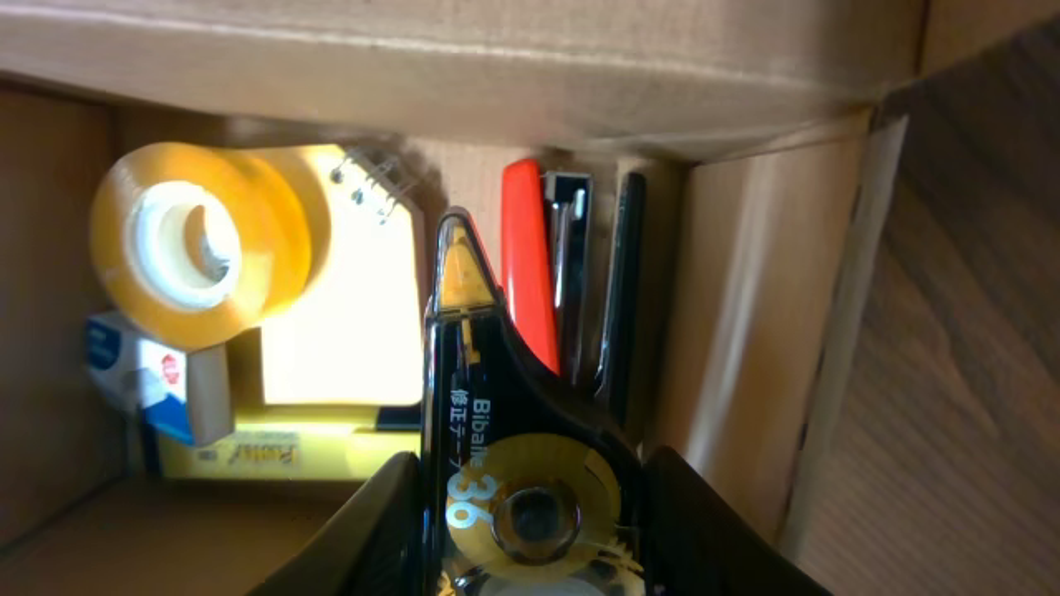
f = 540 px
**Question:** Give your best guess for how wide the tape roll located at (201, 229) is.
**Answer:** 5.8cm

